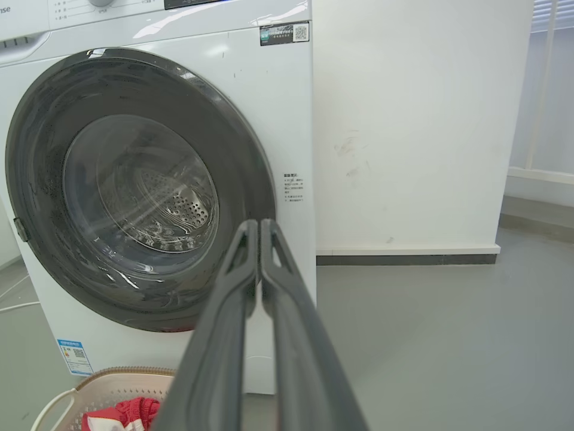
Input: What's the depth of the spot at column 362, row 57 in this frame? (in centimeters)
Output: 93.6 centimeters
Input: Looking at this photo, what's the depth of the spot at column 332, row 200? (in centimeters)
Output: 111.5 centimeters
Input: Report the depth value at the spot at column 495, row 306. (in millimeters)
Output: 939 millimeters
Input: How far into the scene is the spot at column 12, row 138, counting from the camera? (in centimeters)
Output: 42.8 centimeters
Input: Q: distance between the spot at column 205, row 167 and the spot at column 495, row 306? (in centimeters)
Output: 95.1 centimeters
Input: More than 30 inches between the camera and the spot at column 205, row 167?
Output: No
